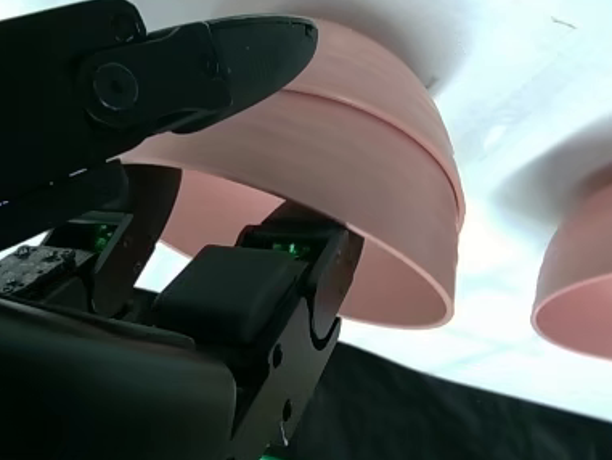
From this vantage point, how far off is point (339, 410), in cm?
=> 77.0 cm.
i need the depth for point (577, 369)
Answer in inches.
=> 21.7 in.
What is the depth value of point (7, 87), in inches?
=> 3.0 in.
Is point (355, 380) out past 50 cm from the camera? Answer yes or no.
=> Yes.
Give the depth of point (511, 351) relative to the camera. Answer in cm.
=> 53.1 cm.
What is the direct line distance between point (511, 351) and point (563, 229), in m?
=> 0.273 m.
